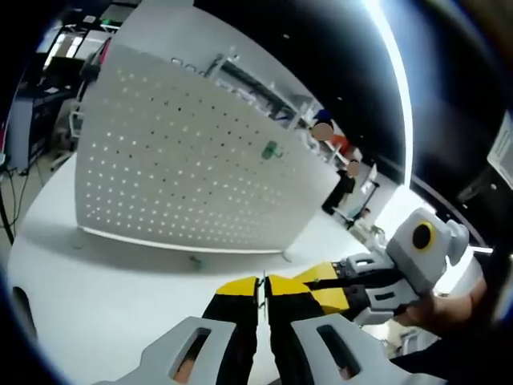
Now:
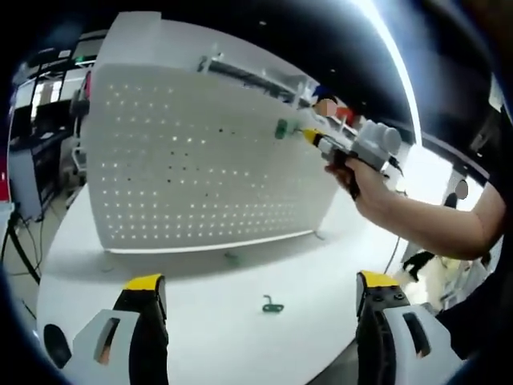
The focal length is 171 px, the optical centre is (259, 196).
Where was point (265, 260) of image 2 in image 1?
[228, 270]
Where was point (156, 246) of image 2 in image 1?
[127, 235]
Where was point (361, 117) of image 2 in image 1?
[356, 149]
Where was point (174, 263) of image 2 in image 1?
[141, 255]
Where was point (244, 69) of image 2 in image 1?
[255, 77]
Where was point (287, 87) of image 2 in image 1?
[290, 104]
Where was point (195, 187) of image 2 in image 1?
[174, 187]
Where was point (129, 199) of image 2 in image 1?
[111, 184]
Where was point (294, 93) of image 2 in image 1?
[296, 111]
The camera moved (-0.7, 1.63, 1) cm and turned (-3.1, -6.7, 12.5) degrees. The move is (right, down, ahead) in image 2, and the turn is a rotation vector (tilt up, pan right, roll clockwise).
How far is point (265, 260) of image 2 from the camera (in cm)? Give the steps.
Match in image 1: (228, 270)
Lens distortion: too large to triangulate
Depth ≈ 43.1 cm
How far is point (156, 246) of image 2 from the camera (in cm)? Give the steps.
Match in image 1: (127, 235)
Lens distortion: too large to triangulate
Depth ≈ 32.0 cm
